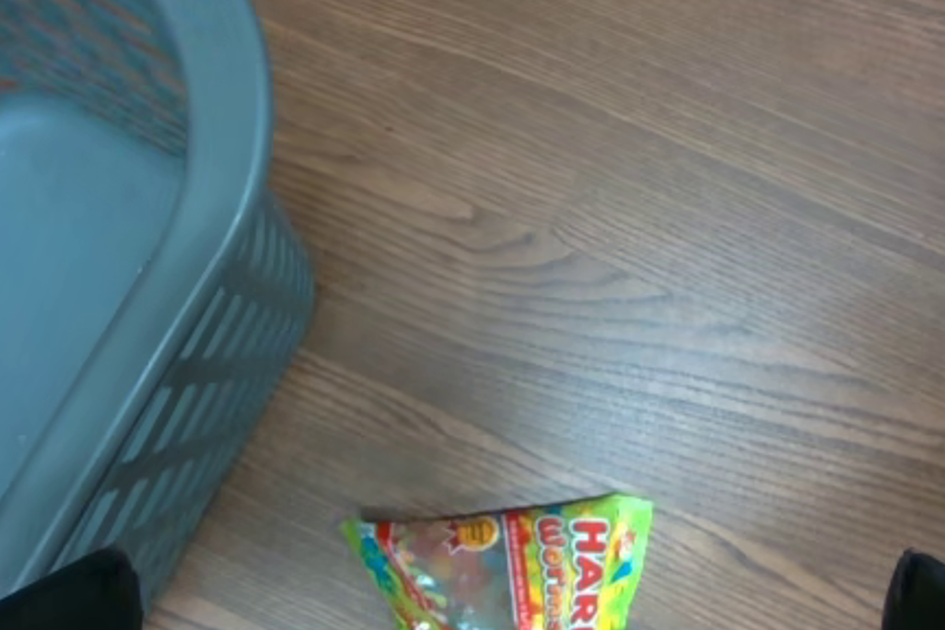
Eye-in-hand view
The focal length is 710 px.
* **approach-axis distance from the fingertips to the packet (centimetres):** 22.0
* **the grey basket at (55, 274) ahead of fingertips along the gripper's pointing direction (centimetres):** 33.5
* **sideways alignment to the grey basket (centimetres):** left by 27.8
